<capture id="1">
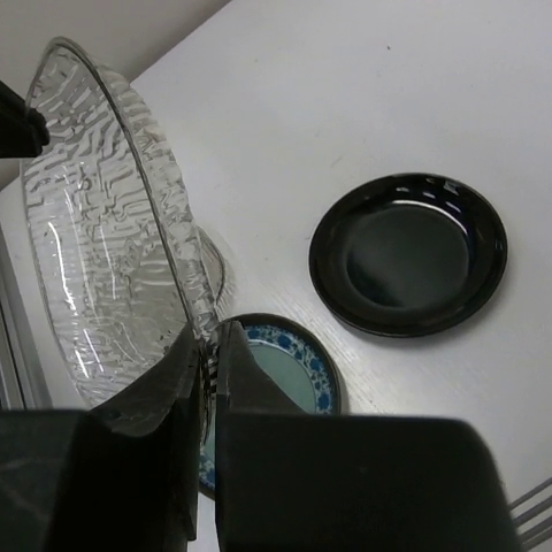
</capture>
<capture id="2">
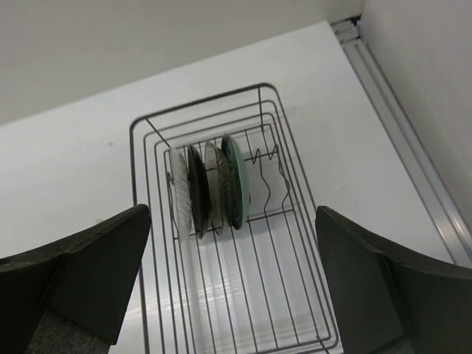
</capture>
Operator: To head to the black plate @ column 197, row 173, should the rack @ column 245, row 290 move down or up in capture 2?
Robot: up
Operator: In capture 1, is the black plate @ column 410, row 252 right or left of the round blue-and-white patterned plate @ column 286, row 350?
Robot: right
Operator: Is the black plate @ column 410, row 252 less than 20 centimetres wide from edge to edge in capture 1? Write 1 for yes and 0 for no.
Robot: 1
